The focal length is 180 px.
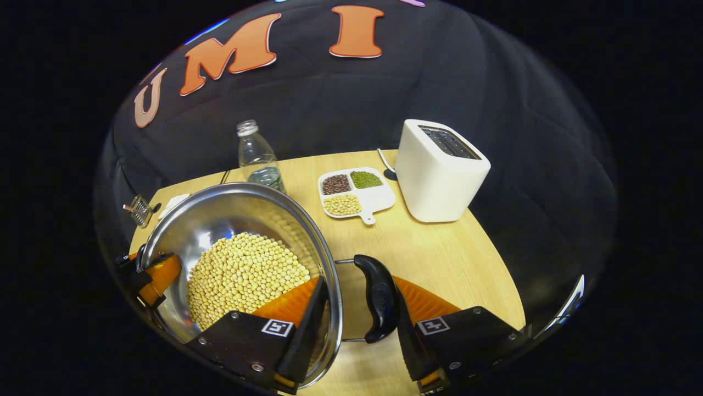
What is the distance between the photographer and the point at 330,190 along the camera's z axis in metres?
0.35

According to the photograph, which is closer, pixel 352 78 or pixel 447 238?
pixel 447 238

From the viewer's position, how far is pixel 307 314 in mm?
77

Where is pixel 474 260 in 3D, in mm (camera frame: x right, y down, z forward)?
(200, 109, 222)

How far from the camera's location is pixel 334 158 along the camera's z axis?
1.530 feet

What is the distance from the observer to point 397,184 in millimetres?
371

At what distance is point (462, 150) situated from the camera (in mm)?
250

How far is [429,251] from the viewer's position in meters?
0.24

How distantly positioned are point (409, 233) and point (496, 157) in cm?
57.2

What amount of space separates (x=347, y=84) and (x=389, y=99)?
0.13m

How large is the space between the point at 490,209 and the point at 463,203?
492 millimetres

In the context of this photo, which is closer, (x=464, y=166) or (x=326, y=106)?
(x=464, y=166)

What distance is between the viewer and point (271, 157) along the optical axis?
0.714 feet

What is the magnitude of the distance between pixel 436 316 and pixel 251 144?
0.26 m

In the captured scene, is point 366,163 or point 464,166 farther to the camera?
point 366,163

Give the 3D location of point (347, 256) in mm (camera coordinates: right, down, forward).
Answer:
(-7, 90, 246)

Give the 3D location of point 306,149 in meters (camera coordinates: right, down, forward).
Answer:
(-0.142, -0.186, 0.512)

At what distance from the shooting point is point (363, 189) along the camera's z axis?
0.34 meters

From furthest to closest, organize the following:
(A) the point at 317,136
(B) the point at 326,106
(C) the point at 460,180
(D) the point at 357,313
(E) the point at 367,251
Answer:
(A) the point at 317,136, (B) the point at 326,106, (E) the point at 367,251, (C) the point at 460,180, (D) the point at 357,313

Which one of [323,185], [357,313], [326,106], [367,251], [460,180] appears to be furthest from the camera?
[326,106]

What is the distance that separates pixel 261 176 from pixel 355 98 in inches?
15.09

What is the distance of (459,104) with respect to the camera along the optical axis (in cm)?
43.6

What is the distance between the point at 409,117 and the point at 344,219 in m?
0.44
